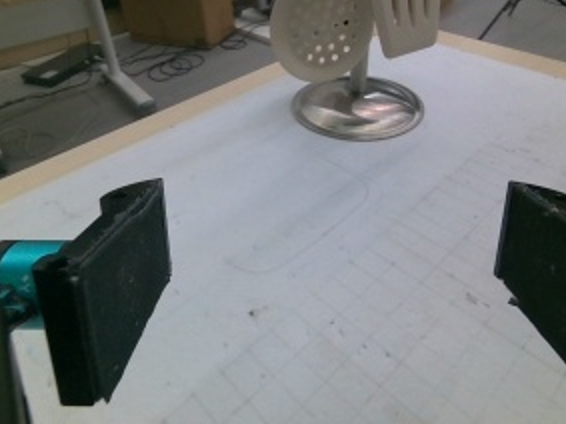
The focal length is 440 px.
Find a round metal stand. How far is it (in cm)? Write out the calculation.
Position in the image: (373, 115)
Opposite edges: (293, 110), (423, 110)
Apparent size = 423 - 293 = 130 px
Physical size ≈ 14.4 cm
Depth = focal length × physical size / apparent size = 440 × 14.4 / 130 = 48.7 cm
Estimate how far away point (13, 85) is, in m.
2.038
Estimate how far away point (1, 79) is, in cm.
209.5
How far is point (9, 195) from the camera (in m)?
0.395
